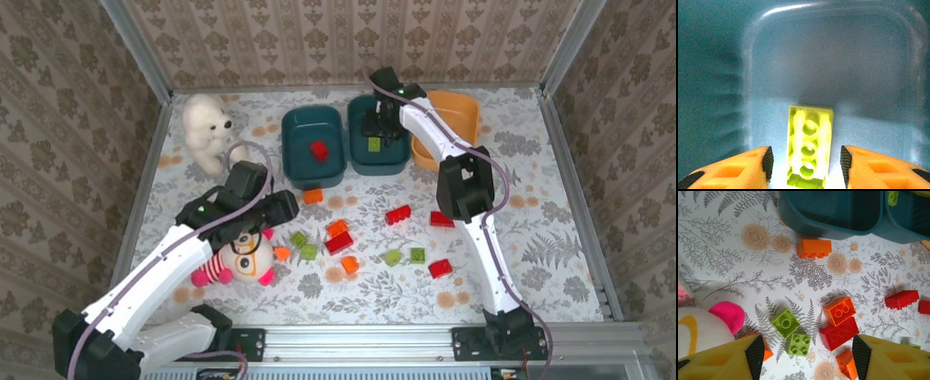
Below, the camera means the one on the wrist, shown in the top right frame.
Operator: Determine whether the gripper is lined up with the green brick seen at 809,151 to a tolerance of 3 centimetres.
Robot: Yes
